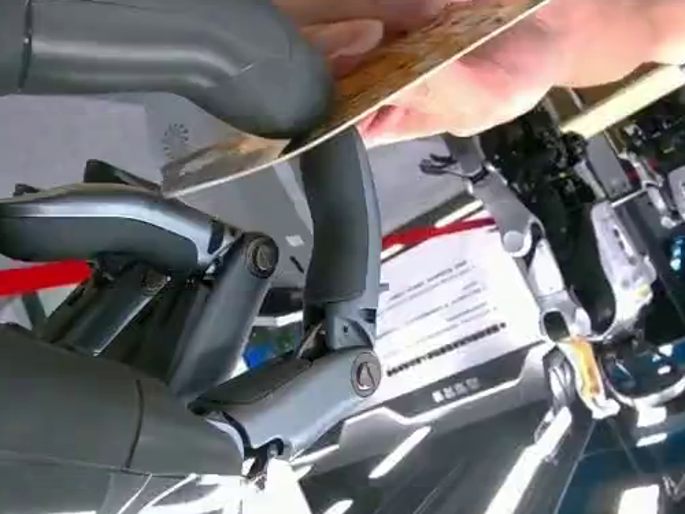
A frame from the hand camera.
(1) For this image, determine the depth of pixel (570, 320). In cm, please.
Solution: 177.1 centimeters.
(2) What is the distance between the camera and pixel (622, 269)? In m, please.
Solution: 1.840 meters.
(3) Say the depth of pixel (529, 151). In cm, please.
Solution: 190.2 centimeters.
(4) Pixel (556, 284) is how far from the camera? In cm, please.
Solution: 177.2 centimeters.
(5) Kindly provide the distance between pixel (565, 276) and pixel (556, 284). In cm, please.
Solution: 6.2 centimeters.
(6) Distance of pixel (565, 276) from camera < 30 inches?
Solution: Nope.
